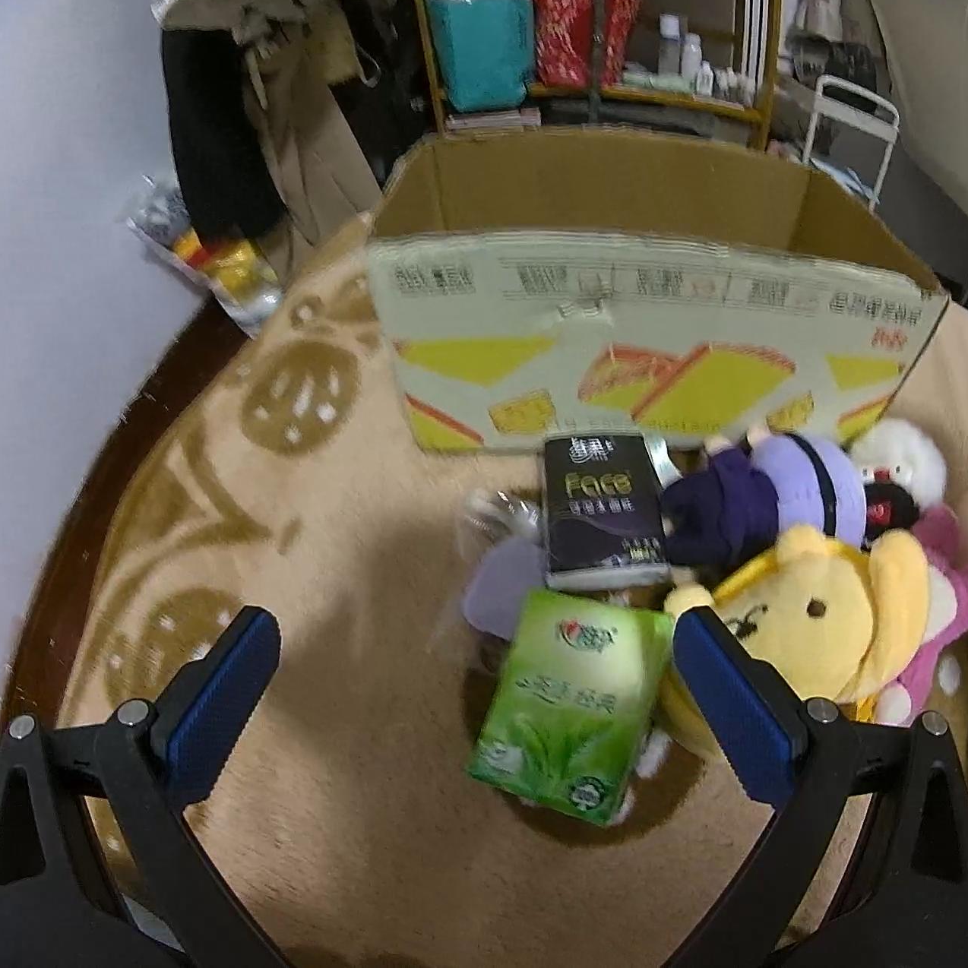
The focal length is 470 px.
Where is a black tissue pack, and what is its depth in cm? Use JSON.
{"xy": [602, 513], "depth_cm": 17.8}
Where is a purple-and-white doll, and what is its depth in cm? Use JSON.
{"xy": [789, 498], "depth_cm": 16.0}
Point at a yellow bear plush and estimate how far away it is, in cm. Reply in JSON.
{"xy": [819, 627], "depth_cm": 10.8}
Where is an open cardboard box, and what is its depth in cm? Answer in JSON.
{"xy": [637, 346], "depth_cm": 16.4}
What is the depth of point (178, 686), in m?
0.068
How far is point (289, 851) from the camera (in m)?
0.140
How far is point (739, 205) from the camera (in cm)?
22.5
